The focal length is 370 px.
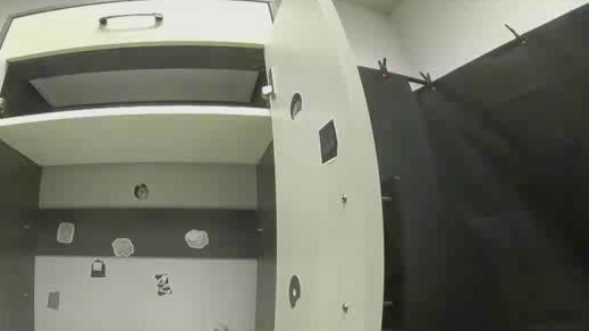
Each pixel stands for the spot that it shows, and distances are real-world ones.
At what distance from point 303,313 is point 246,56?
0.529 meters

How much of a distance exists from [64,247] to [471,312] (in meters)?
1.184

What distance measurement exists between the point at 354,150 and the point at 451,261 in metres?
0.982

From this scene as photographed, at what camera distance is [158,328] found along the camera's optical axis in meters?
0.663

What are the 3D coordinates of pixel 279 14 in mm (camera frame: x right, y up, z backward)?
(1, 281, -546)

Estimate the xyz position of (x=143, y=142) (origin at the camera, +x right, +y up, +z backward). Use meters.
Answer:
(-0.286, 0.060, -0.662)

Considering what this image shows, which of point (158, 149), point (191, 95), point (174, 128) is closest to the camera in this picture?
point (174, 128)

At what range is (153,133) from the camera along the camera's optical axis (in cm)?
62.6

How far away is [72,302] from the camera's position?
61.7cm

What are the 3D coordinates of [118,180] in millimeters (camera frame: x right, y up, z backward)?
(-396, -28, -753)

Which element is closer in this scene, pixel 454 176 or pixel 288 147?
pixel 288 147

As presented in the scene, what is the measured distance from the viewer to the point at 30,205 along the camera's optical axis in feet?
2.017

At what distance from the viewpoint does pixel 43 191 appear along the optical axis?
0.681 m

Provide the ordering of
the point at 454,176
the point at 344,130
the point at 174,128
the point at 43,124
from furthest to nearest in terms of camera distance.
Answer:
the point at 454,176 → the point at 174,128 → the point at 43,124 → the point at 344,130

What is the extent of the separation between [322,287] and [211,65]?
0.536 meters

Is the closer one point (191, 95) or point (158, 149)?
point (158, 149)

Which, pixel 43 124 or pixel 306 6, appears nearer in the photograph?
pixel 306 6

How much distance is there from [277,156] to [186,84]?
0.328m

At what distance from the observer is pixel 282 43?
543 millimetres

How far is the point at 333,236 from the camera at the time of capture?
1.154 feet

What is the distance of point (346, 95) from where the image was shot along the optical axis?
13.30 inches

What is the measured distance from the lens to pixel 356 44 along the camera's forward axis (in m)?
1.905

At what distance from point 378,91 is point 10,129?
3.777 feet
